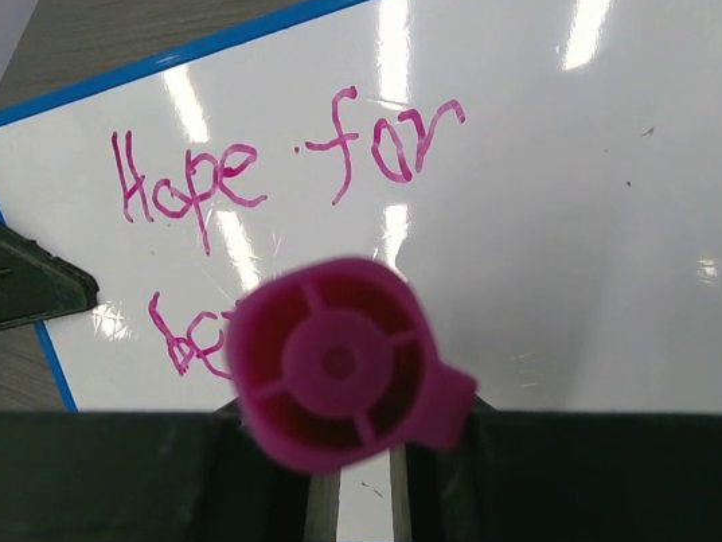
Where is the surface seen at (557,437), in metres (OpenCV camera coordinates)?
(0.013, 0.011, 0.034)

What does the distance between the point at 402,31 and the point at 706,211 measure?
0.105m

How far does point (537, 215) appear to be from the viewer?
16.3cm

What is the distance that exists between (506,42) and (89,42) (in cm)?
51.0

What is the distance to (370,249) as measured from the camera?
0.184 meters

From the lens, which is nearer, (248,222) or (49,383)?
(248,222)

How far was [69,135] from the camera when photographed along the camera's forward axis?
0.210m

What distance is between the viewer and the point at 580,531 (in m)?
0.030

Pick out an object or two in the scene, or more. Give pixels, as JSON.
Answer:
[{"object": "pink marker", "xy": [338, 363]}]

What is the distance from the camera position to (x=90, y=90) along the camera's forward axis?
20.2cm

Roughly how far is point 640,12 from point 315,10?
97 mm

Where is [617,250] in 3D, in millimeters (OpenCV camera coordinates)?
(79, -6, 158)

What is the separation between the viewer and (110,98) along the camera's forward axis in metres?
0.200

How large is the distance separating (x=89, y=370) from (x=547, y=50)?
227 mm

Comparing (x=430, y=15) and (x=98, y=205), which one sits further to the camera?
(x=98, y=205)

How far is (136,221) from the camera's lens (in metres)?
0.212

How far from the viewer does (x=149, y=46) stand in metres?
0.470

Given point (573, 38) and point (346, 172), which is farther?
point (346, 172)
